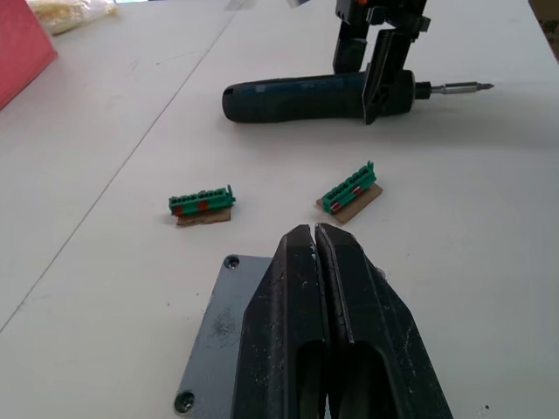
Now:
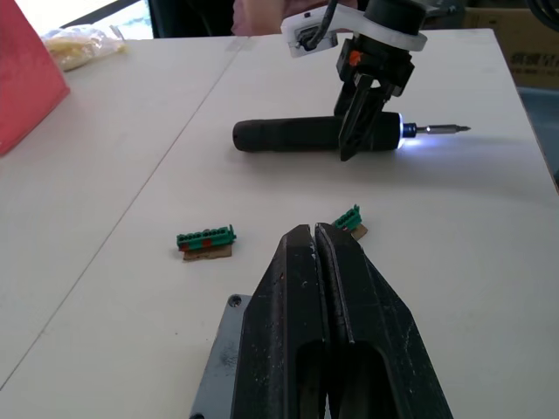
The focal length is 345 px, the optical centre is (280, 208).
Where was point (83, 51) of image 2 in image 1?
[71, 13]
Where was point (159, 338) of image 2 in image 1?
[149, 309]
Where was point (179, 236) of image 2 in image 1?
[171, 199]
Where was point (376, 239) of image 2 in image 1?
[392, 200]
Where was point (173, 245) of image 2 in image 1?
[165, 210]
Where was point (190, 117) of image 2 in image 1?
[186, 79]
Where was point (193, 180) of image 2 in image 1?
[188, 142]
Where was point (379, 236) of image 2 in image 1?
[395, 197]
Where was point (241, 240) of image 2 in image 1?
[241, 203]
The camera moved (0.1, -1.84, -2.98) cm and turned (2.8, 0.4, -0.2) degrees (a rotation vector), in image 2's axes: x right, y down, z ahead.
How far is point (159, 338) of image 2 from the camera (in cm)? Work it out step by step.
In image 1: (149, 309)
Lens distortion: small
Without the rotation = (149, 309) rotated by (-2.8, -0.4, 0.2) degrees = (144, 327)
Disparity in x = 144 − 159 = -15 px
Pixels from centre = 144 − 280 = -136 px
Depth = (focal length × move right − pixels from centre × move ahead) / disparity = (345 × 0.1 − (-136) × (-2.98)) / (-15) = (34.5 − 405.28) / (-15) = -370.78 / (-15) = 24.7 cm
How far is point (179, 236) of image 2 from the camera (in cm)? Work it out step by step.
In image 1: (171, 199)
Lens distortion: small
Without the rotation = (171, 199) rotated by (-2.8, -0.4, 0.2) degrees = (168, 215)
Disparity in y = 215 − 236 = -21 px
Pixels from centre = 215 − 208 = 7 px
Depth = (focal length × move down − pixels from centre × move ahead) / disparity = (345 × (-1.84) − 7 × (-2.98)) / (-21) = (-634.8 − (-20.86)) / (-21) = -613.94 / (-21) = 29.2 cm
